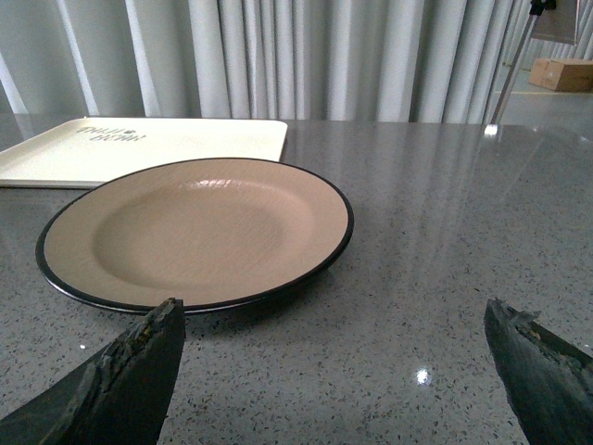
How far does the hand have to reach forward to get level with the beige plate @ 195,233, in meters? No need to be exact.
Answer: 0.19 m
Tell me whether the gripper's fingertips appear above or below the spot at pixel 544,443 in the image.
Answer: above
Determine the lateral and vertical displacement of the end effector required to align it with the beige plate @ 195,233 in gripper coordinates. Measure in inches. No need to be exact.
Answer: 4 in left, 4 in down
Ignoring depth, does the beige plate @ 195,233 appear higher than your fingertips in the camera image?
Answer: yes
